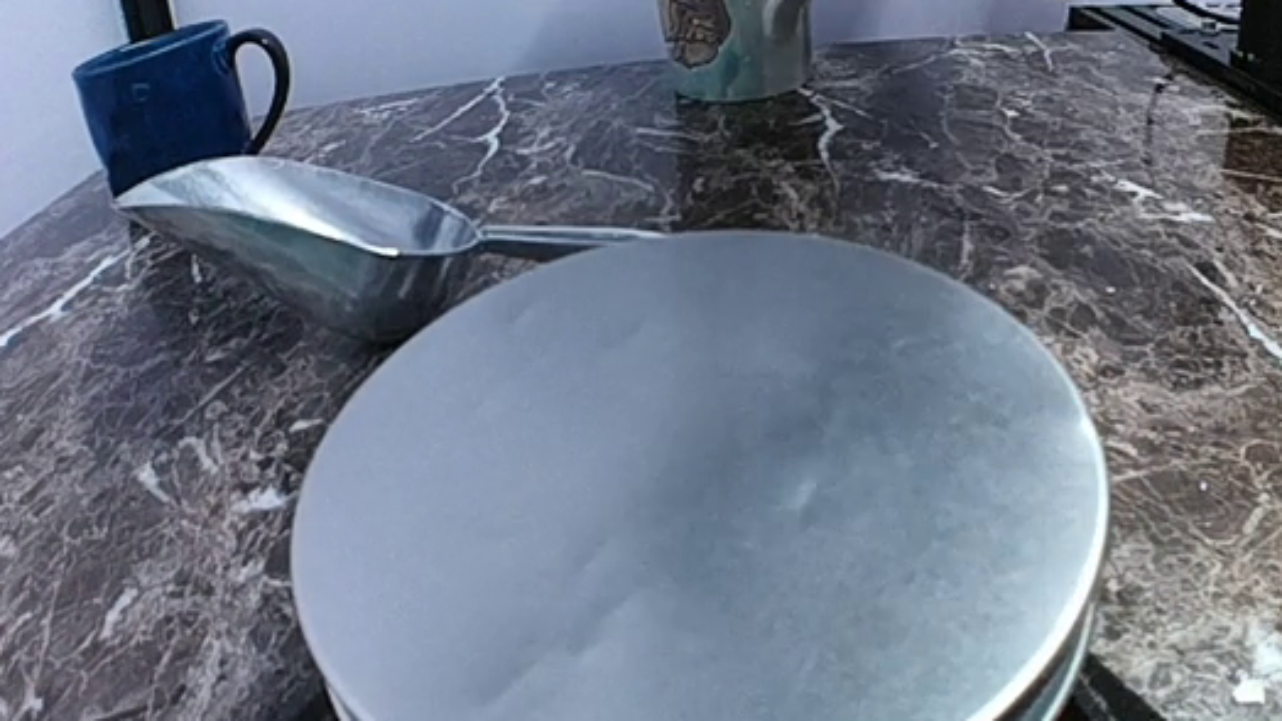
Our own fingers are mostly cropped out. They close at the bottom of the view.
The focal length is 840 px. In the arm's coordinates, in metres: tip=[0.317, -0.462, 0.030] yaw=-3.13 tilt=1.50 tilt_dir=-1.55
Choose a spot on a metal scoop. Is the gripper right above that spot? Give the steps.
Metal scoop: at (366, 253)
Spot straight below the gripper: (720, 697)
Error right in the image ≈ -0.092 m
Error up in the image ≈ 0.131 m
Image right, in the arm's axes = (cos(yaw), sin(yaw)) = (cos(-3.13), sin(-3.13)) = (-1.000, -0.012)
Image up, in the arm's axes = (-sin(yaw), cos(yaw)) = (0.012, -1.000)
Move = error right × image right + error up × image up = -0.092 × (-1.000, -0.012) + 0.131 × (0.012, -1.000) = (0.094, -0.130) m
Target = tip + move = (0.317, -0.462) + (0.094, -0.130) = (0.411, -0.592) m
Distance to move = √(0.094² + (-0.130)²) = 0.160 m
Lined up (within 0.02 m)? 0.160 ≥ 0.02, so no
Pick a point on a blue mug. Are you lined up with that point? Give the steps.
Blue mug: at (160, 99)
Spot straight below the gripper: (720, 697)
Error right in the image ≈ -0.266 m
Error up in the image ≈ 0.286 m
Image right, in the arm's axes = (cos(yaw), sin(yaw)) = (cos(-3.13), sin(-3.13)) = (-1.000, -0.012)
Image up, in the arm's axes = (-sin(yaw), cos(yaw)) = (0.012, -1.000)
Move = error right × image right + error up × image up = -0.266 × (-1.000, -0.012) + 0.286 × (0.012, -1.000) = (0.269, -0.283) m
Target = tip + move = (0.317, -0.462) + (0.269, -0.283) = (0.586, -0.745) m
Distance to move = √(0.269² + (-0.283)²) = 0.390 m
Lined up (within 0.02 m)? 0.390 ≥ 0.02, so no
